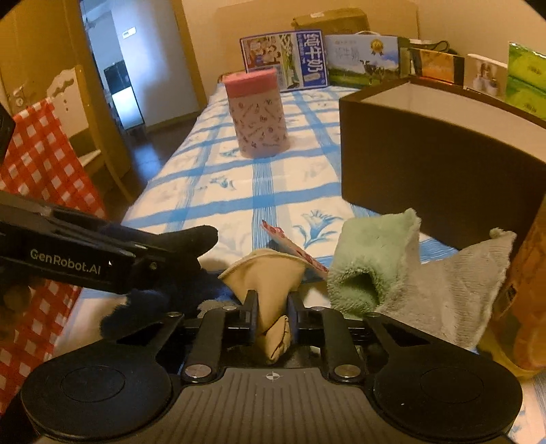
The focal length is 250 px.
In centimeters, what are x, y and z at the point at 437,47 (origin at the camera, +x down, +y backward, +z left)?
(-106.5, -90.5, -93.3)

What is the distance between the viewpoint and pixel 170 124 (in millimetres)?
2678

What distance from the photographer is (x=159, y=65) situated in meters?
2.149

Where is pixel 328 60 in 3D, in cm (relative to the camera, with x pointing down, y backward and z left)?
(-62.9, -74.3, -20.0)

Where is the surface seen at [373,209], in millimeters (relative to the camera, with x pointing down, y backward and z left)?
(-28, -262, -109)

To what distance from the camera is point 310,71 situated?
0.745 metres

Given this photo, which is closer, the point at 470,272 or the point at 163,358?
the point at 163,358

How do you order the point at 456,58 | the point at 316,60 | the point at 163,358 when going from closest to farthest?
the point at 163,358
the point at 456,58
the point at 316,60

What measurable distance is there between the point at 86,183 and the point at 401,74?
1002mm

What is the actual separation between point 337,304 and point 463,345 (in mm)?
88

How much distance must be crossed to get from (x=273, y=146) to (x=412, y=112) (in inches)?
10.23

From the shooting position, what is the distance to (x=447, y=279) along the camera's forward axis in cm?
15.0

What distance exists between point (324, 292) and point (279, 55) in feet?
2.690

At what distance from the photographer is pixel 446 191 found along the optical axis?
181 mm

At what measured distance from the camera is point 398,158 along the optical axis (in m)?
0.202

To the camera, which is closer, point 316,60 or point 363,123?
point 363,123

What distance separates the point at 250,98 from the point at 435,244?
314 mm

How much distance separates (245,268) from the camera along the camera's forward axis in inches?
6.01

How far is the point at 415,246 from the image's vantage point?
15.1 cm

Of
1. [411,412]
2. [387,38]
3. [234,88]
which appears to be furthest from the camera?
[387,38]

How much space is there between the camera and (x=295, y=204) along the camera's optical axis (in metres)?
0.295

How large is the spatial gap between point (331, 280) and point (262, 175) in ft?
0.779

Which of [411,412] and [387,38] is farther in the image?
[387,38]
